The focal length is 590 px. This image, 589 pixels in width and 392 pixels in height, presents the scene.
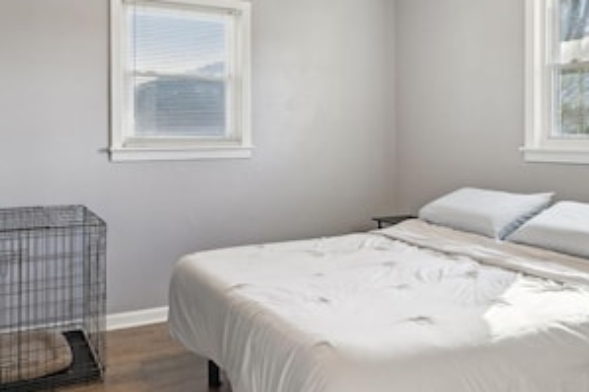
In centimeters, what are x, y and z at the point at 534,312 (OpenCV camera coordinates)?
(87, 41, 219)

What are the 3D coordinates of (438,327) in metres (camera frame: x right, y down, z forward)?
(0.48, 0.43, 2.03)

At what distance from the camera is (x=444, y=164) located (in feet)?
14.8

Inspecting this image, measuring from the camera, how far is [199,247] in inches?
167

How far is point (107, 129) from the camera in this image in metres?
3.86

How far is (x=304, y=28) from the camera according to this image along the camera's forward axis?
4.49m

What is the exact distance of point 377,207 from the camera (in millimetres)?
5030

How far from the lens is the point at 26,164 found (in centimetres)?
364

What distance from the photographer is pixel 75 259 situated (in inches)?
149

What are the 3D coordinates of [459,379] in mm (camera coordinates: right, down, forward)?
(503, 547, 1858)

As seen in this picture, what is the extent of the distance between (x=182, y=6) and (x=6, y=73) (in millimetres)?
1217

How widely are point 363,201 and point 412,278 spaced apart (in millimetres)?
2285

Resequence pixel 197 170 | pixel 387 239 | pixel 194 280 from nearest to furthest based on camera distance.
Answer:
pixel 194 280
pixel 387 239
pixel 197 170

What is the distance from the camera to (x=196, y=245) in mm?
4218

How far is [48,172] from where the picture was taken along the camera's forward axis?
371cm

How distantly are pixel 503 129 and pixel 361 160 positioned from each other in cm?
127

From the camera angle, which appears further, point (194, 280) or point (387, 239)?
point (387, 239)

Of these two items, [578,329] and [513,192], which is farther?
[513,192]

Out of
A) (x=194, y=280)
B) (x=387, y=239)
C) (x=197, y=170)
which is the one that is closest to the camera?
(x=194, y=280)

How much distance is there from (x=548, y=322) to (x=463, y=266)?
0.75m

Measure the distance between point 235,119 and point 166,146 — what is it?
0.57 m

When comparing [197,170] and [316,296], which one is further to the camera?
[197,170]

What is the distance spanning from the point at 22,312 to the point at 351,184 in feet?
8.41
